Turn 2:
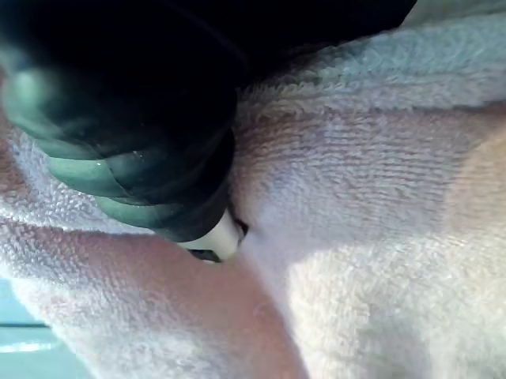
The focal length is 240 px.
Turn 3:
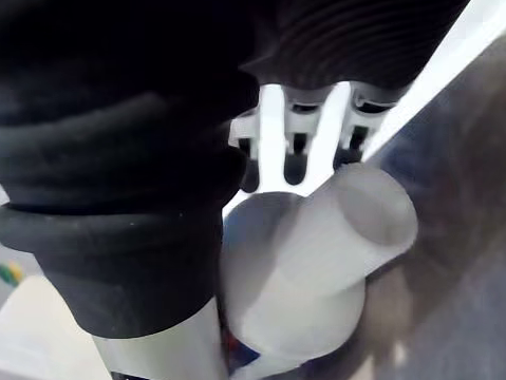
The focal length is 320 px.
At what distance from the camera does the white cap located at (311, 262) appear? approx. 7.9 centimetres
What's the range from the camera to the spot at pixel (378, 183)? approx. 7.8 centimetres
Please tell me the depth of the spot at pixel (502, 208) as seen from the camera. approx. 8.6 centimetres
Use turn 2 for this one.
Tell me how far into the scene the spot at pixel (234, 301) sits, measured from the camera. approx. 11.7 centimetres
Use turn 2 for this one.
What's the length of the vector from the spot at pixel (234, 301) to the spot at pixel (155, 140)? approx. 8.9 centimetres
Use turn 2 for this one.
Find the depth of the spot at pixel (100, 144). approx. 5.4 centimetres
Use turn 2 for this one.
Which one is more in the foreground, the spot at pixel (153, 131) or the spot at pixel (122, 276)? the spot at pixel (153, 131)
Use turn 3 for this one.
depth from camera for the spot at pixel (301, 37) approx. 6.7 centimetres
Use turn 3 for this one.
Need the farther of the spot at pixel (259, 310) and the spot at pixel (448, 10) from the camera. the spot at pixel (259, 310)
